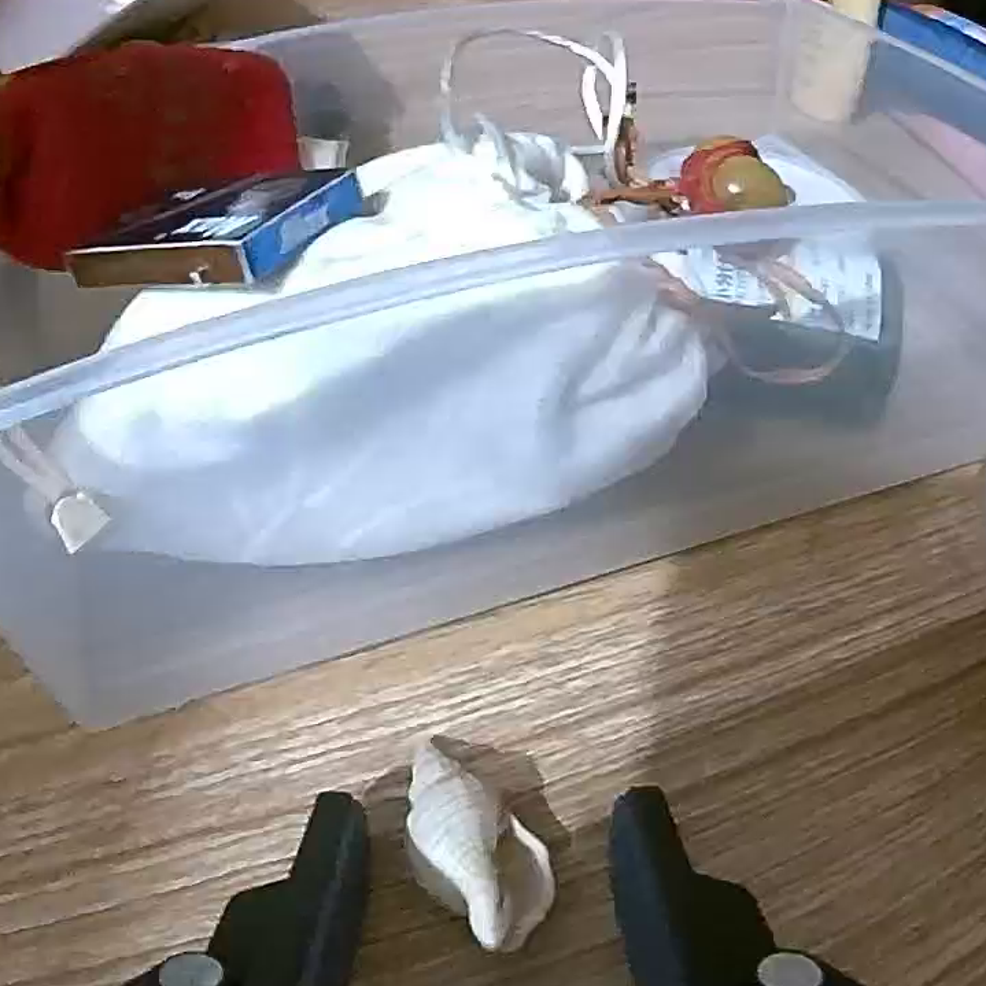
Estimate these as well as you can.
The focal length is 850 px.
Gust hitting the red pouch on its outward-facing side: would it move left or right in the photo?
Right

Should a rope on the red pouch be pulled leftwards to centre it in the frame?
No

